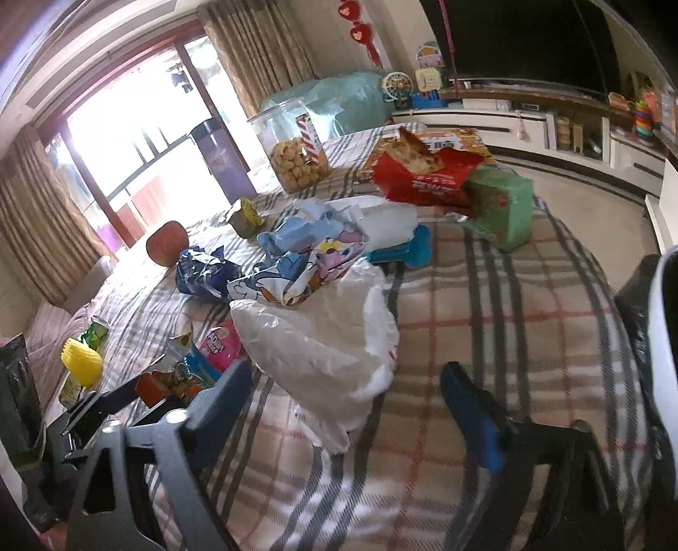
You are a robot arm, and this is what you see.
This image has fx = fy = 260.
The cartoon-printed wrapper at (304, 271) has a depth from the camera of twelve centimetres.
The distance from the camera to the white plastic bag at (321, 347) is ten centimetres.
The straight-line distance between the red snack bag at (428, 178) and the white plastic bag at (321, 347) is thirteen centimetres.
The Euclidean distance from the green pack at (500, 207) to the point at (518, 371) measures ten centimetres.
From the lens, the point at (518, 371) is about eleven centimetres away.
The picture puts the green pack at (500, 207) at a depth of fourteen centimetres.
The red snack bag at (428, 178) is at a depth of fifteen centimetres.
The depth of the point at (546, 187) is ninety-five centimetres.
